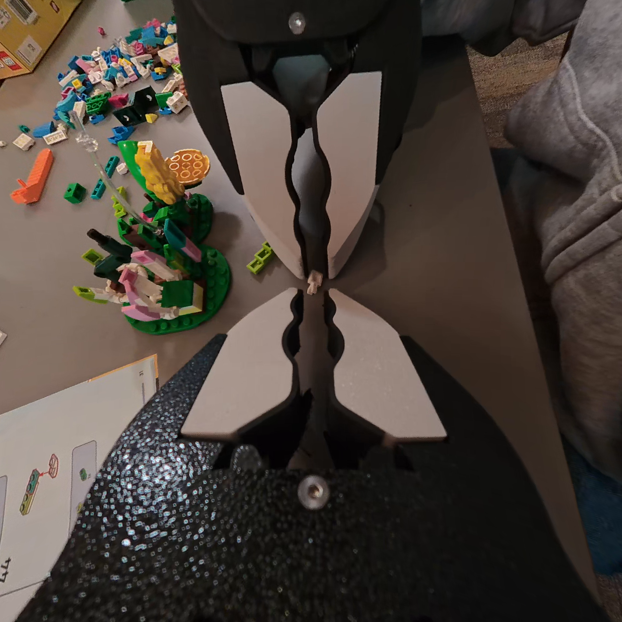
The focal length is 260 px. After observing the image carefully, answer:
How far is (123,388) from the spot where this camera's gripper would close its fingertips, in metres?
0.135

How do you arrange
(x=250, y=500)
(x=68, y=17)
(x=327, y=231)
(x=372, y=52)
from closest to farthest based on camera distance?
1. (x=250, y=500)
2. (x=372, y=52)
3. (x=327, y=231)
4. (x=68, y=17)

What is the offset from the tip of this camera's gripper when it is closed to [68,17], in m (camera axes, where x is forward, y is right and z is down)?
(0.255, -0.370, -0.438)

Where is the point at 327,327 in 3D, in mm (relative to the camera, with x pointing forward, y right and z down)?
(151, 9, 10)

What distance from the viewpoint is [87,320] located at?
192mm

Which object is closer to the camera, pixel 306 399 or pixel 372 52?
pixel 372 52

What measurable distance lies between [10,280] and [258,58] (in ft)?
0.918

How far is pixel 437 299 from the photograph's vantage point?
5.62 inches

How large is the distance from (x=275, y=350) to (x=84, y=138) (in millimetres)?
135

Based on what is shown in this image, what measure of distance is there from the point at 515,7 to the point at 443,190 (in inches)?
6.25

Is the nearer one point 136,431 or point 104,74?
point 136,431

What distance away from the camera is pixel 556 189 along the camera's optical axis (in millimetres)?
151

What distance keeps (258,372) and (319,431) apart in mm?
72

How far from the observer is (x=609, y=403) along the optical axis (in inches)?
5.11

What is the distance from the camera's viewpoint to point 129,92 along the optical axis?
289 mm

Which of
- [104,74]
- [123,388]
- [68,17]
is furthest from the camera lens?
[68,17]

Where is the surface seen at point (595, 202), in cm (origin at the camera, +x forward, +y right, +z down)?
(9.7, 10.6, -4.0)

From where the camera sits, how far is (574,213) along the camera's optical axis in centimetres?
11.1

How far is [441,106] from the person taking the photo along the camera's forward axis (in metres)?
0.187

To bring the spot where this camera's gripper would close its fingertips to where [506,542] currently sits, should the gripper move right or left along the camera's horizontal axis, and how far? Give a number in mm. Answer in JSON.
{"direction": "right", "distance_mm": 32}

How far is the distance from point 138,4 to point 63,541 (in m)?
0.605

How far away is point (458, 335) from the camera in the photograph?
0.441 feet

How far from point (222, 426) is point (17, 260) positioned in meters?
0.302

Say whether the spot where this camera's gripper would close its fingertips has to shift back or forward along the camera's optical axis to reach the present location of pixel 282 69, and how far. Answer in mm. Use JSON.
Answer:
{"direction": "back", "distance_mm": 24}

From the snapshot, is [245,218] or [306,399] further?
[245,218]

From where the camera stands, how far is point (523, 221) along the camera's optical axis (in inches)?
6.77

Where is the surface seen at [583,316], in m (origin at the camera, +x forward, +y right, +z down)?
(0.113, 0.118, 0.003)
